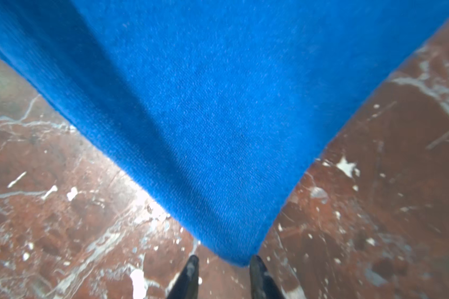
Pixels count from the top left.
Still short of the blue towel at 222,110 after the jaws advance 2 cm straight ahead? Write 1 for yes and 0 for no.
1

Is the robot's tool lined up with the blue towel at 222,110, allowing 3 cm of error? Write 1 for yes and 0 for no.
0

